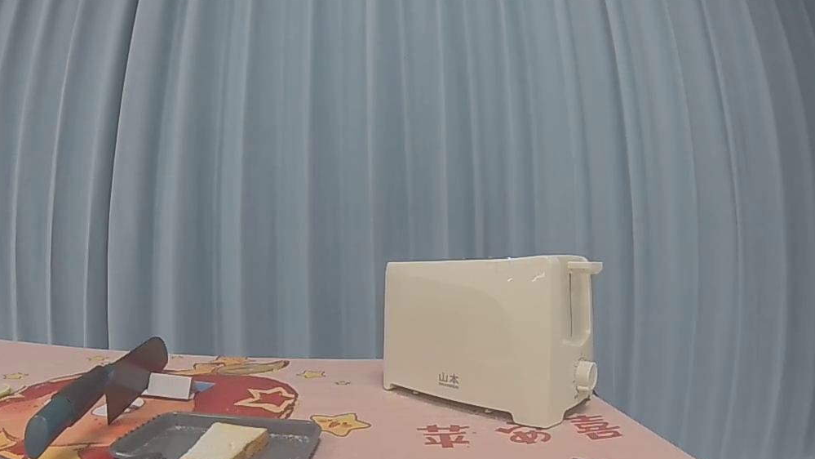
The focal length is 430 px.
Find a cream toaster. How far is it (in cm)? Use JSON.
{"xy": [498, 336], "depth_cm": 39.8}
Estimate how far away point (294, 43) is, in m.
1.231
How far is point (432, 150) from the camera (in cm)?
118.8
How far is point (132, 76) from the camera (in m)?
1.215
